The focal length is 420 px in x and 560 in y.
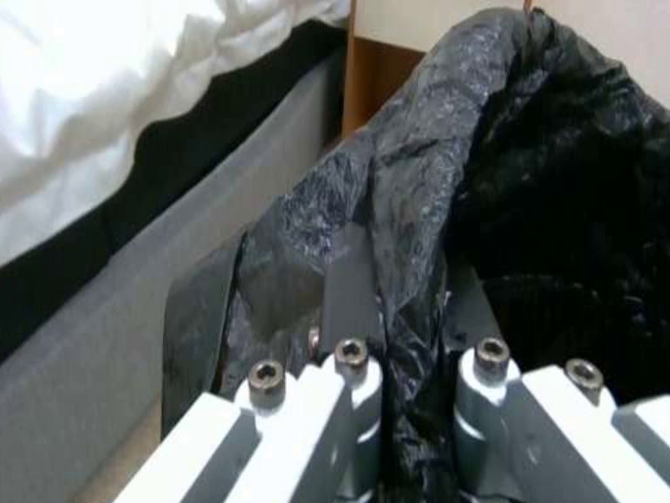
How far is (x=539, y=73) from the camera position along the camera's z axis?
0.487 feet

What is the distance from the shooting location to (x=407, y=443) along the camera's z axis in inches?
3.67

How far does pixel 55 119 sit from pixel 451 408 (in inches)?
13.74

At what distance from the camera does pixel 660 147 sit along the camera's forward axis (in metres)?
0.169

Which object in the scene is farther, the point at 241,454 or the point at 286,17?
the point at 286,17

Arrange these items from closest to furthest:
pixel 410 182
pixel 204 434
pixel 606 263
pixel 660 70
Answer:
1. pixel 204 434
2. pixel 410 182
3. pixel 606 263
4. pixel 660 70

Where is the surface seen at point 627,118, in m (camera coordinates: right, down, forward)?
(0.119, -0.041, 0.165)

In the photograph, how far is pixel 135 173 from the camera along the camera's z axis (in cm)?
53.7

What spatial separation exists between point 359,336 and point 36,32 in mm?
339

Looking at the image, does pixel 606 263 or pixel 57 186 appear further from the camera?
pixel 57 186

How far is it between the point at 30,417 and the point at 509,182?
0.501m

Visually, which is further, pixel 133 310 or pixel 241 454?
pixel 133 310

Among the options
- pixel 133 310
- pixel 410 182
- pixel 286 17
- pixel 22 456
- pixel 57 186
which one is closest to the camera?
pixel 410 182

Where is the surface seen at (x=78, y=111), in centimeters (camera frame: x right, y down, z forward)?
(-20.4, -8.4, 34.5)

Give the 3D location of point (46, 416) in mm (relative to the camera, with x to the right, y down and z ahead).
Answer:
(-310, 133, 464)

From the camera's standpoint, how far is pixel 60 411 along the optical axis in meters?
0.480

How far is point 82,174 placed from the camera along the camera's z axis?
0.375m

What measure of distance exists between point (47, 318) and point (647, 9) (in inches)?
53.18

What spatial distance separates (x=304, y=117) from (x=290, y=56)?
11.1 centimetres

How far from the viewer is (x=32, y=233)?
0.351 m

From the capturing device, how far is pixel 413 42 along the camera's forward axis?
37.64 inches

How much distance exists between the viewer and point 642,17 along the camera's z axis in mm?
1047

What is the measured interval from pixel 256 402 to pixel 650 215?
7.19 inches
